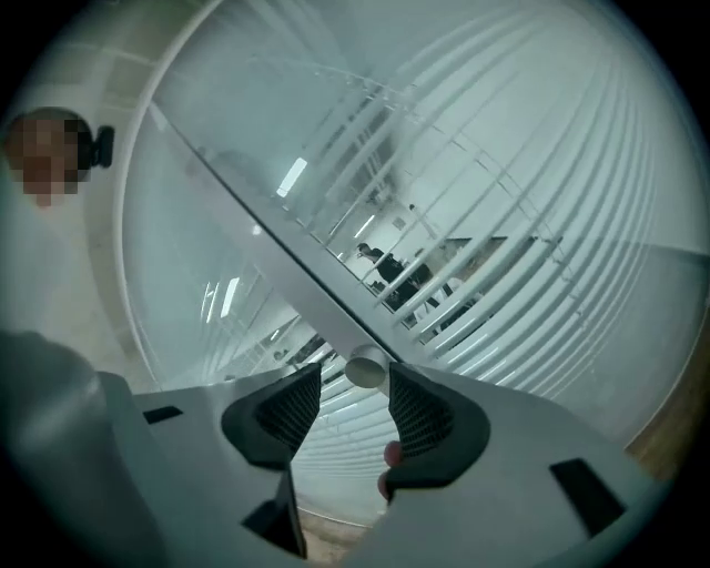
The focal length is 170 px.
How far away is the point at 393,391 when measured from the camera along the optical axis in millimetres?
97

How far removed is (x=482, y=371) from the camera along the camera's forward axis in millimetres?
119

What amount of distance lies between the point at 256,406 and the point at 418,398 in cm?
7.6

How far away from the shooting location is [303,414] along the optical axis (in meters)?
0.08

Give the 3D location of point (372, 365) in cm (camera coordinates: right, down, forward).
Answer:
(1.3, 5.9, 10.8)

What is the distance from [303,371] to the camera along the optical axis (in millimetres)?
91

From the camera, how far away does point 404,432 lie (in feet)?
0.26

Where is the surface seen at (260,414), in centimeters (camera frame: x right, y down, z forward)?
(-3.7, 5.2, 5.0)

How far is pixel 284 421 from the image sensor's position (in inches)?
2.55

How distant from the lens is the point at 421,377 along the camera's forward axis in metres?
0.08

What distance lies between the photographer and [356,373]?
0.11 metres

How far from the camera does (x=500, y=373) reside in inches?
4.15

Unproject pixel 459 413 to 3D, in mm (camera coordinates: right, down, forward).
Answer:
(43, 54, 51)

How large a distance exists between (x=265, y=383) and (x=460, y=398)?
92mm
